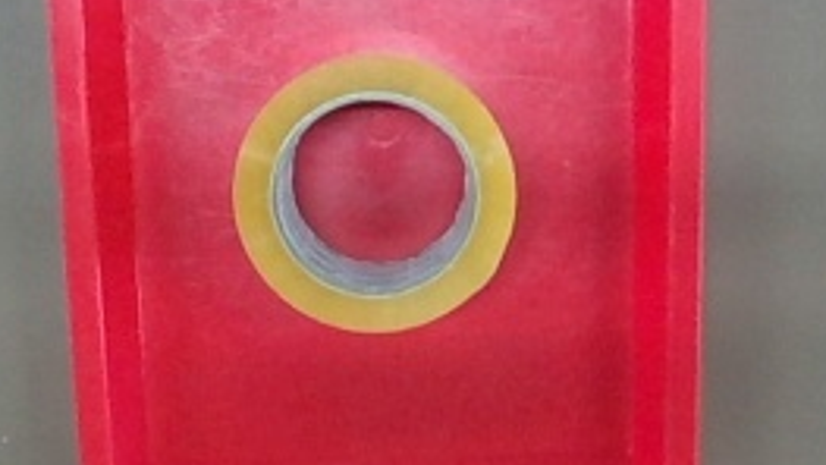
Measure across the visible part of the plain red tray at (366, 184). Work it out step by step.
Physical size ≈ 26.6 cm
Edges: (62, 190), (700, 178)
Size in the image = √((700 − 62)² + (190 − 178)²) = 638 px
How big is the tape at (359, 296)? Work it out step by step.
Physical size ≈ 11.3 cm
Edges: (233, 193), (516, 193)
Size in the image = 516 − 233 = 283 px
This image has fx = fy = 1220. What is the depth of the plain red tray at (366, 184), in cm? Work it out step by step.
Distance from the camera = focal length × physical size / size in the image = 1220 × 26.6 / 638 = 50.9 cm
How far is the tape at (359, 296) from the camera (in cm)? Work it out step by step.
Distance from the camera = focal length × physical size / size in the image = 1220 × 11.3 / 283 = 48.7 cm
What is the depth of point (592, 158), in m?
0.530
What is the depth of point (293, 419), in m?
0.548
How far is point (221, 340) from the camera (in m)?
0.542
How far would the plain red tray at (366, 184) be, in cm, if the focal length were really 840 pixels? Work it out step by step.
Distance from the camera = focal length × physical size / size in the image = 840 × 26.6 / 638 = 35.0 cm
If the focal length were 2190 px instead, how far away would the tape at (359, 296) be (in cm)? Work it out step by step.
Distance from the camera = focal length × physical size / size in the image = 2190 × 11.3 / 283 = 87.4 cm
